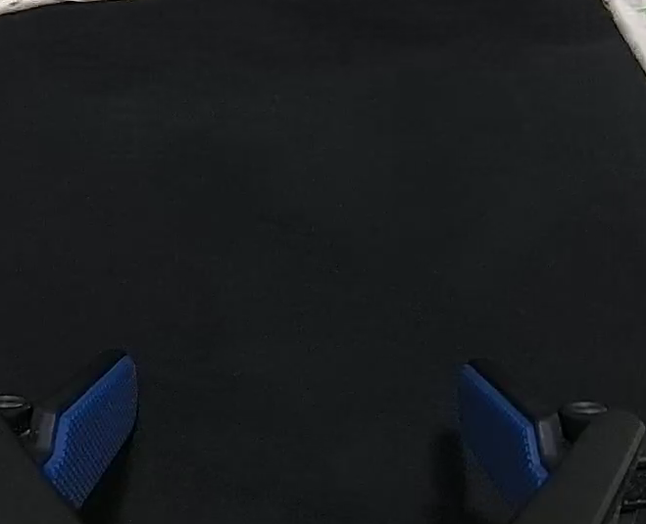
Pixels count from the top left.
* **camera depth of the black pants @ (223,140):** 21.2 centimetres.
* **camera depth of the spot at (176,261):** 18.7 centimetres.
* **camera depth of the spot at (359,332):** 17.1 centimetres.
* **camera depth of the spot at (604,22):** 28.4 centimetres.
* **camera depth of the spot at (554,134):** 23.9 centimetres.
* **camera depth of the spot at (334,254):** 19.6 centimetres.
